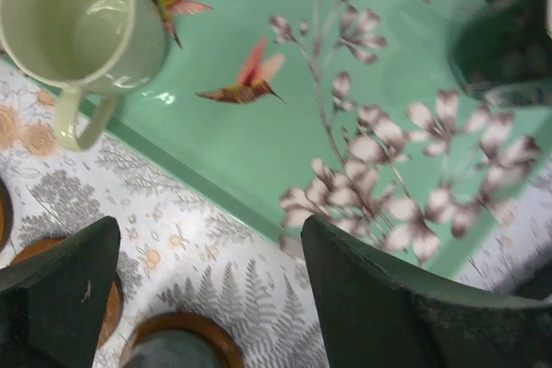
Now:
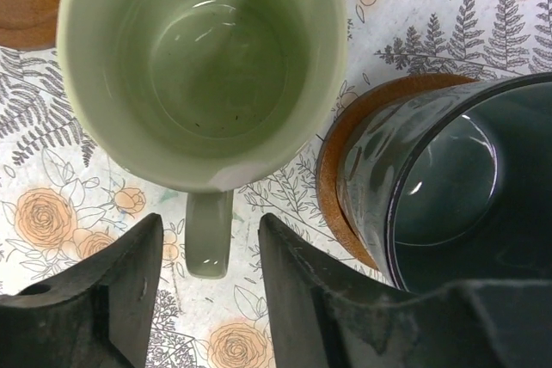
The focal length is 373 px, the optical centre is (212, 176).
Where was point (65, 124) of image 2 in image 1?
out of view
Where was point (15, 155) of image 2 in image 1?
out of view
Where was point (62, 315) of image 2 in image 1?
on the gripper
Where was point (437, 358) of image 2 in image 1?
on the gripper
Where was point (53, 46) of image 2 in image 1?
out of view
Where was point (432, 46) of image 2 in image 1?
[187, 296]
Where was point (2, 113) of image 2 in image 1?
out of view
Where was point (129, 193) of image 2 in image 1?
hidden
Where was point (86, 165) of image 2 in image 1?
out of view
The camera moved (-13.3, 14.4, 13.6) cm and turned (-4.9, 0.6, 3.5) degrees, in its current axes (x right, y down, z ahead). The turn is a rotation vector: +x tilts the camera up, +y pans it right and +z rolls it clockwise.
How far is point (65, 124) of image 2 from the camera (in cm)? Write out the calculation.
Match in image 1: out of view, so can't triangulate
Depth by eye ≈ 21.8 cm
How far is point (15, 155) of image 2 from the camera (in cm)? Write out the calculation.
Match in image 1: out of view, so can't triangulate
Depth by eye ≈ 22.5 cm
